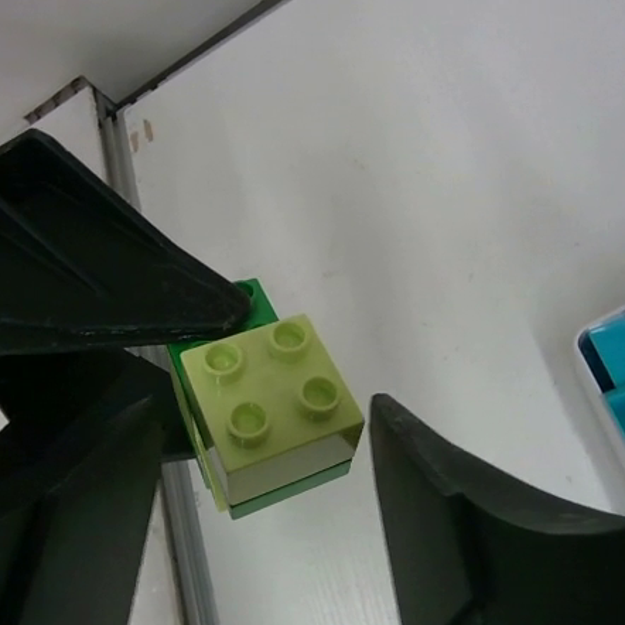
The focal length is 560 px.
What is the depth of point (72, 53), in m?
0.607
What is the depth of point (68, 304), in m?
0.144
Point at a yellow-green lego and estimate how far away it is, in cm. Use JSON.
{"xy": [275, 409], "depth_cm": 11.7}
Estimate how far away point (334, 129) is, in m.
0.466
